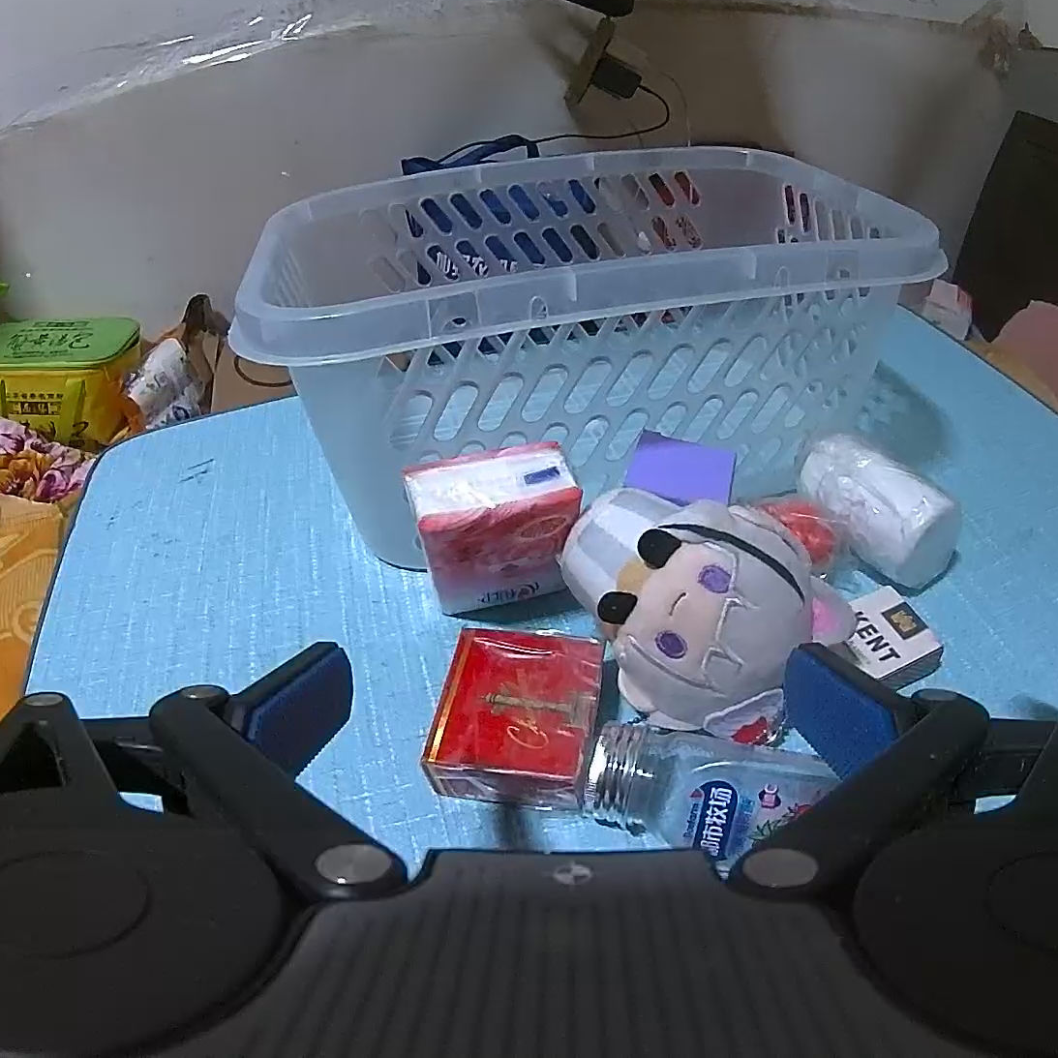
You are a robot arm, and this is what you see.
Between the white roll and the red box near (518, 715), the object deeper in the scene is the white roll.
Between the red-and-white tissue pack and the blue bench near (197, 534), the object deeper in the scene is the blue bench.
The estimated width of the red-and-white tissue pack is 54 mm.
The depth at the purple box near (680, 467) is 264 mm.
